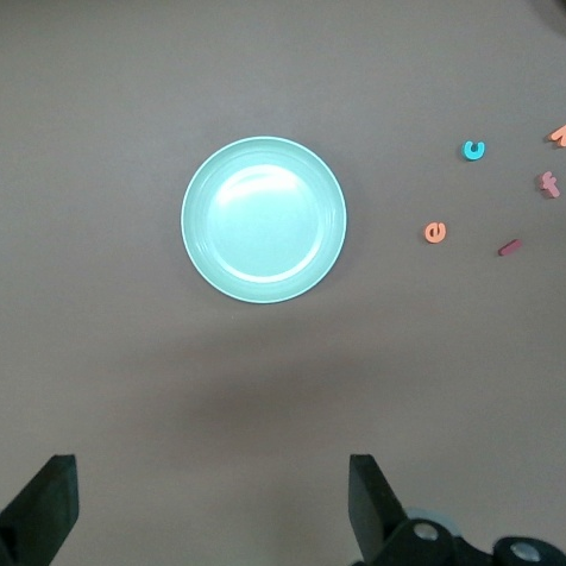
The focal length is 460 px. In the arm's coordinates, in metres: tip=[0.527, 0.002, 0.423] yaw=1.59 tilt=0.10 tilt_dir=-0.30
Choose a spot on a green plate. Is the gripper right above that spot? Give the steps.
Green plate: at (262, 207)
Where the gripper would land: (245, 280)
Error right in the image ≈ 0.022 m
Error up in the image ≈ 0.090 m
Image right, in the arm's axes = (cos(yaw), sin(yaw)) = (cos(1.59), sin(1.59)) = (-0.019, 1.000)
Image up, in the arm's axes = (-sin(yaw), cos(yaw)) = (-1.000, -0.019)
Move = error right × image right + error up × image up = 0.022 × (-0.019, 1.000) + 0.090 × (-1.000, -0.019) = (-0.090, 0.020) m
Target = tip + move = (0.527, 0.002) + (-0.090, 0.020) = (0.437, 0.022) m
Distance to move = √((-0.090)² + 0.020²) = 0.092 m
Lined up (within 0.02 m)? 0.092 ≥ 0.02, so no
